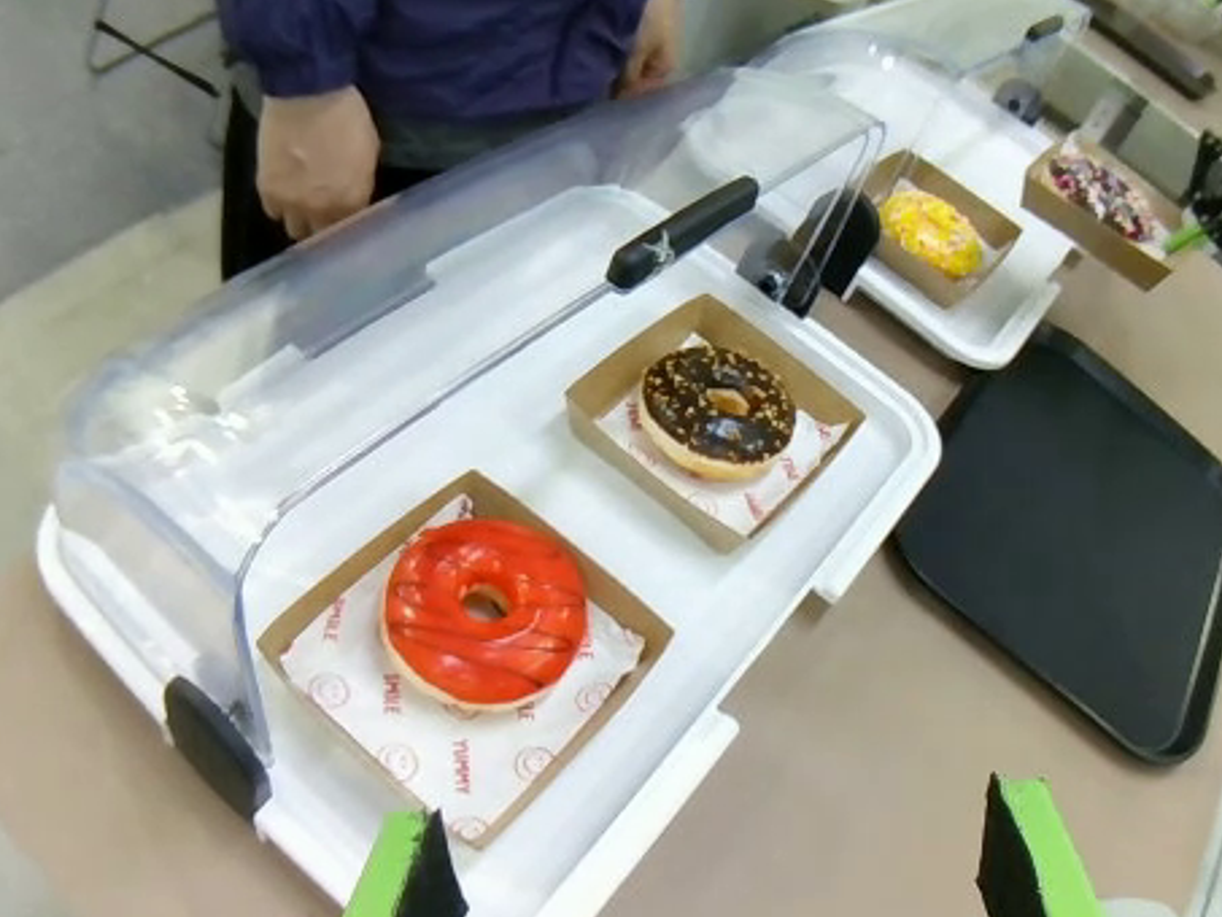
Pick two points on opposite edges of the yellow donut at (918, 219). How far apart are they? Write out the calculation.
Physical size ≈ 9.2 cm
Edges: (884, 201), (981, 260)
Size in pixels = √((981 − 884)² + (260 − 201)²) = 114 px
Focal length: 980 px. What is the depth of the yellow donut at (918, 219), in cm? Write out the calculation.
Depth = focal length × physical size ÷ size in pixels = 980 × 9.2 ÷ 114 = 79.1 cm
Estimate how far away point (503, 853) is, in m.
0.401
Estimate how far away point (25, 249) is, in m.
1.492
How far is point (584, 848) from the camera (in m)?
0.412
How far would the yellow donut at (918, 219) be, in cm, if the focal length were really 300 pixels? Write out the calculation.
Depth = focal length × physical size ÷ size in pixels = 300 × 9.2 ÷ 114 = 24.2 cm
